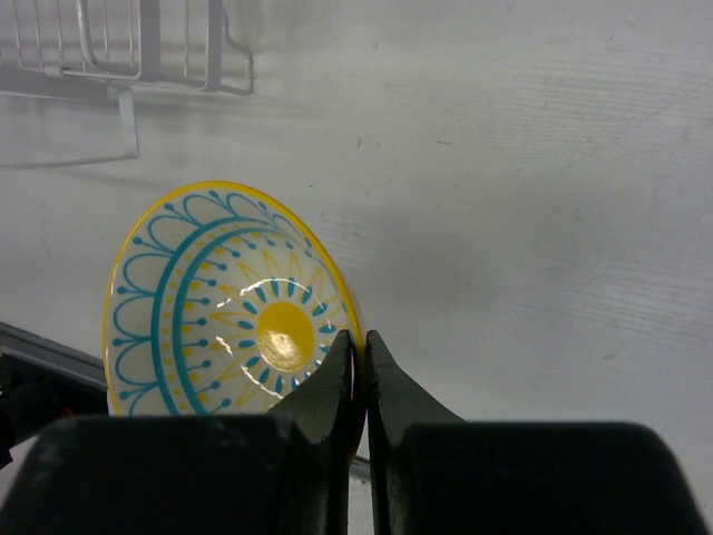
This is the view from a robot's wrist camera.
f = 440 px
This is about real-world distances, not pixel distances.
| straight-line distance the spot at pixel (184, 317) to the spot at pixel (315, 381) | 118mm |
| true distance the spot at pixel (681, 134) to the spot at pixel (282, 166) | 267mm |
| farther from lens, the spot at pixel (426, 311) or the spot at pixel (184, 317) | the spot at pixel (426, 311) |
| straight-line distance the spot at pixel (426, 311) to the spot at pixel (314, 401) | 254mm |
